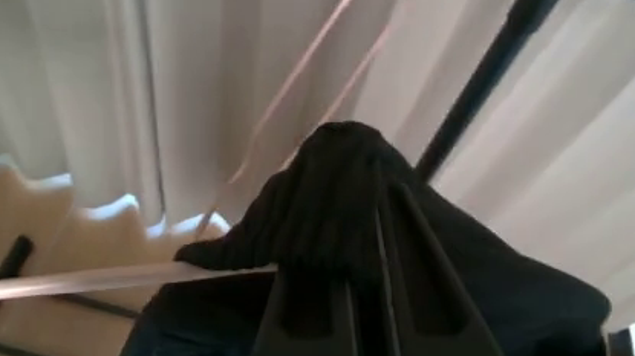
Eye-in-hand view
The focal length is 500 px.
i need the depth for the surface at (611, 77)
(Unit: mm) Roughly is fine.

Close to 827 millimetres.

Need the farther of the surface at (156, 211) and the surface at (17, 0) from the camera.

The surface at (156, 211).

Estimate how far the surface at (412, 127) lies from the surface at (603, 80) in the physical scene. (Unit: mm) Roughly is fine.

Close to 363 millimetres.

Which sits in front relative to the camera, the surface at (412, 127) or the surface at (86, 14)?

That would be the surface at (86, 14).

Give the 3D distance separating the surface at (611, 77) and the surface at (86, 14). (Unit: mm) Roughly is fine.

roughly 918 millimetres

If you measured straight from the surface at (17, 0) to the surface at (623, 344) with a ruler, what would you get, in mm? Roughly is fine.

Roughly 1783 millimetres in a straight line.

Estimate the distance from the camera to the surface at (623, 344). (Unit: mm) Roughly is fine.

1463 millimetres or so.

